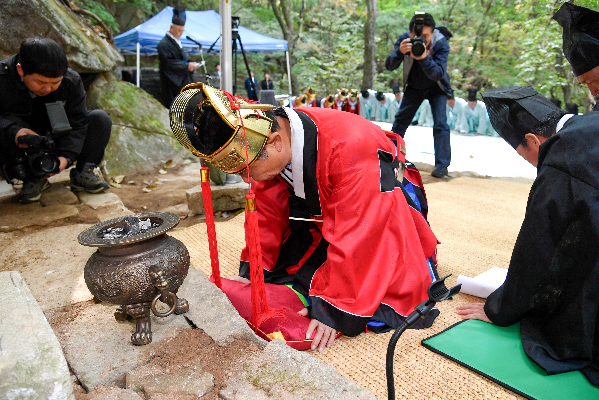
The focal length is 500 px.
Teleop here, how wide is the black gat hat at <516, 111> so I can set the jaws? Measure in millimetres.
That'd be about 202 mm.
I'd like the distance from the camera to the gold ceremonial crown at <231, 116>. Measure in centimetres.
Its depth is about 152.5 cm.
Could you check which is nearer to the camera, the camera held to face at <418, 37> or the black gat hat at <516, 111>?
the black gat hat
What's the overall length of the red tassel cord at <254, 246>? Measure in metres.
It's about 0.745 m long.
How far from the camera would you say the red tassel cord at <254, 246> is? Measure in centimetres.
It's roughly 156.5 cm from the lens.
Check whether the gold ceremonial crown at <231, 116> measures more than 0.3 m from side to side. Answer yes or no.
no
